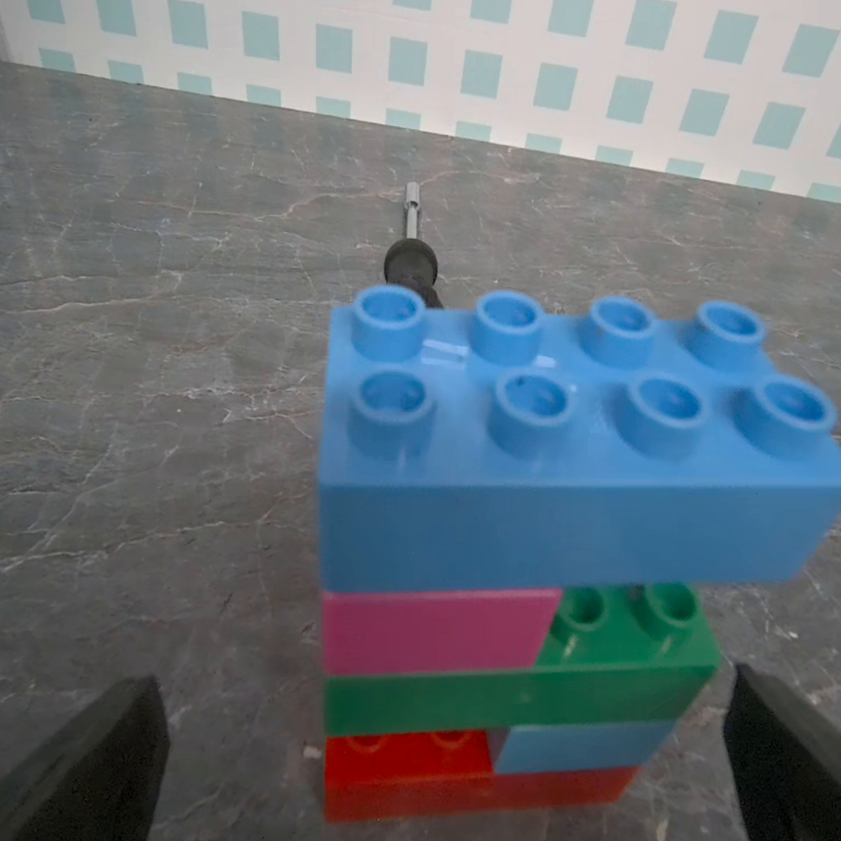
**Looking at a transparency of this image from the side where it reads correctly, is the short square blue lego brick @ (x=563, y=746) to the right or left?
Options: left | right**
right

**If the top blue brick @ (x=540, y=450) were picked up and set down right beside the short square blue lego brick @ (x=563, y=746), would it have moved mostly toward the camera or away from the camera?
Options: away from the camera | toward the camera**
away from the camera

